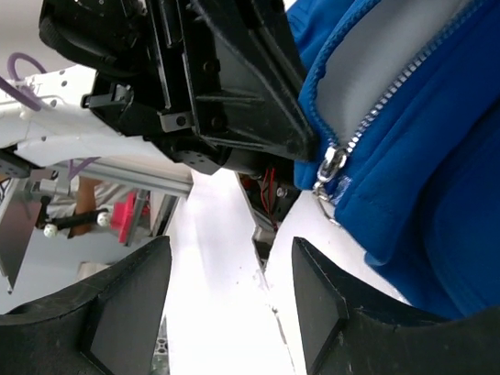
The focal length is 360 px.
Measured against the claw, the zipper teeth at <414, 65> lies right.
